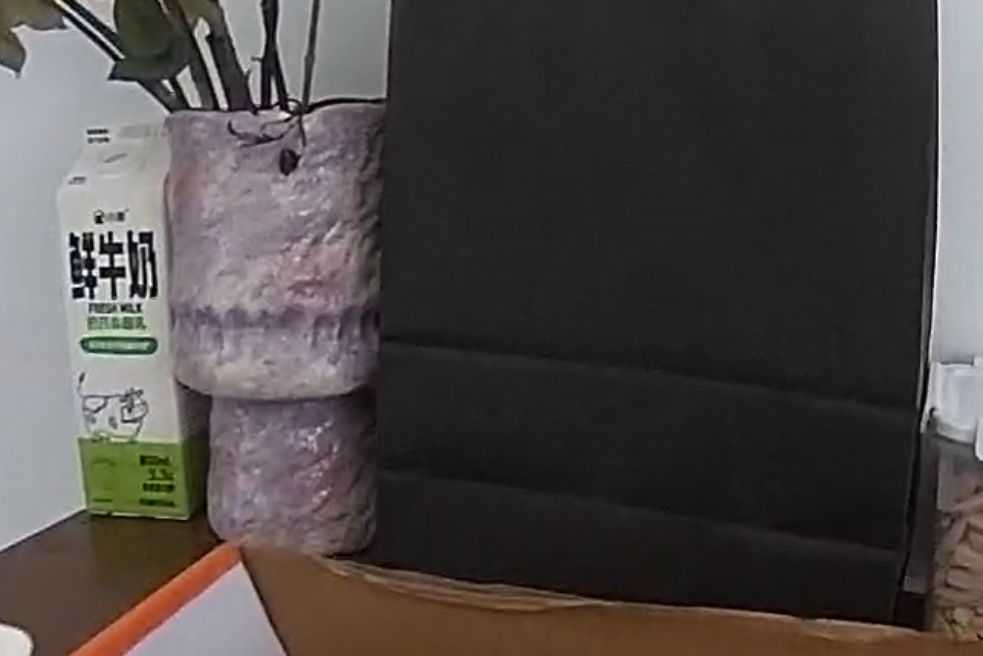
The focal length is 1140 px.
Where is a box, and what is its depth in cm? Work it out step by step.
Position in the image: (144, 428)
Edges: (114, 128), (150, 516)
Span in the image = sqrt((150 - 114)^2 + (516 - 128)^2) = 390 px
Physical span ≈ 23.4 cm
Distance = focal length * physical span / span in the image = 1140 * 23.4 / 390 = 68.4 cm
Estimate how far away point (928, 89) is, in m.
0.402
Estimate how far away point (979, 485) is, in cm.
44.5
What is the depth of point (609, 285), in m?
0.495
